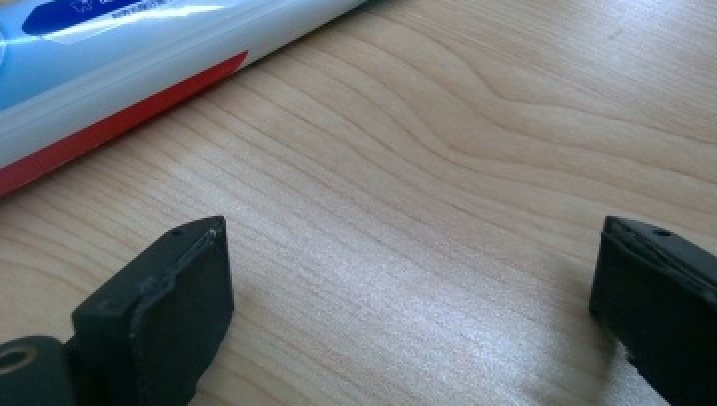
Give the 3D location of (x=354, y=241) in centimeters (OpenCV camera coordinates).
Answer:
(-0.1, 1.0, 11.0)

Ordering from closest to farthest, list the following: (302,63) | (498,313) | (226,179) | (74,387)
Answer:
(74,387) < (498,313) < (226,179) < (302,63)

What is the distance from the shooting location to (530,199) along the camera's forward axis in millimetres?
114

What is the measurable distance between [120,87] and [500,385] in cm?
11.6

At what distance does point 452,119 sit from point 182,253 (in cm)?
8.6

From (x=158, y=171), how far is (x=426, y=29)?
0.096m

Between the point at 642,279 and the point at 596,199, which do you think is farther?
the point at 596,199

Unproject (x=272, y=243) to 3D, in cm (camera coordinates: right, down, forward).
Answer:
(-2.2, 1.0, 11.1)

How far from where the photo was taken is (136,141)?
12.8cm

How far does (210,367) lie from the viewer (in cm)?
9.6

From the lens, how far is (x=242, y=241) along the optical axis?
11.1 cm

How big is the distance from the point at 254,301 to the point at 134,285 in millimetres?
41

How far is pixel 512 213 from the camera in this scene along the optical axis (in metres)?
0.112

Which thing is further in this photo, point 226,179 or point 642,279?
point 226,179

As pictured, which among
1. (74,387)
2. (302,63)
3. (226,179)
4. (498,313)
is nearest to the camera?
(74,387)

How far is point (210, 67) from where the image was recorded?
0.124 m

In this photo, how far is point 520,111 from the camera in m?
0.128

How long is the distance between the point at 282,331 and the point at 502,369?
0.050 metres

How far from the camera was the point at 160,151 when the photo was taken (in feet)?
0.413

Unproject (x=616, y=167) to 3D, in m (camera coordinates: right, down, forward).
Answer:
(0.071, -0.010, 0.118)

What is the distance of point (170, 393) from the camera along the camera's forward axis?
0.066 m

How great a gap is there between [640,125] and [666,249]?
0.237ft
